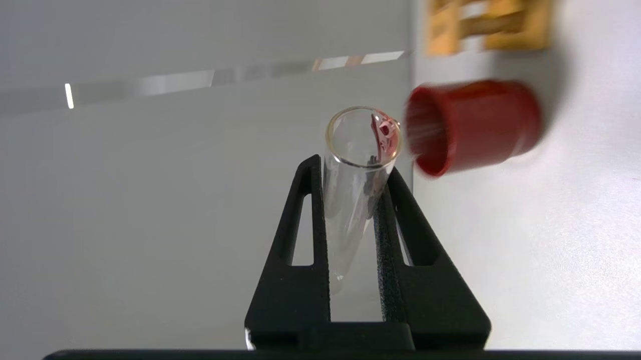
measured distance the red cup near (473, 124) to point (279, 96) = 25.3 centimeters
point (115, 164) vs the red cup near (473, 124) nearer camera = the red cup near (473, 124)
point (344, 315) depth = 61.7 centimeters
